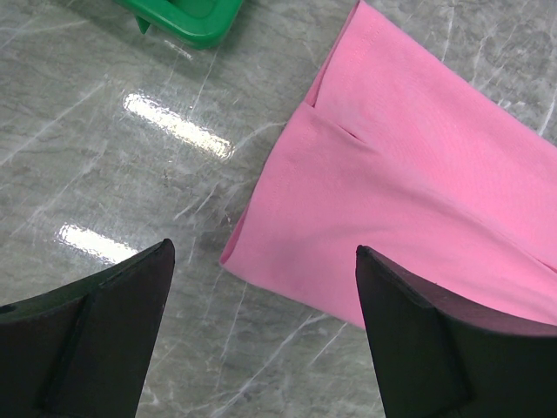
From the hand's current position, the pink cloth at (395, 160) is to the right.
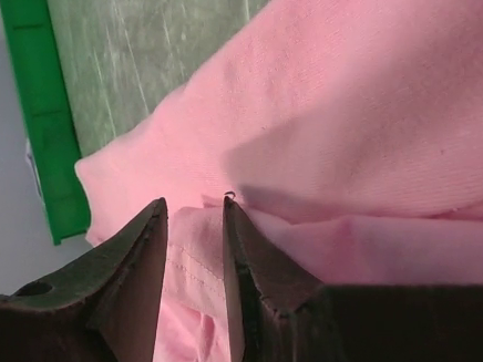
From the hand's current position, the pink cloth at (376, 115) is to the right.
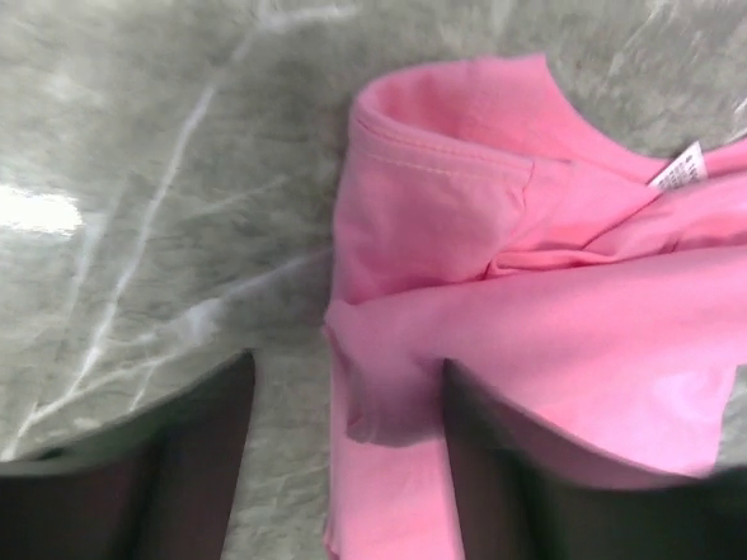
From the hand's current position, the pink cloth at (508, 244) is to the right.
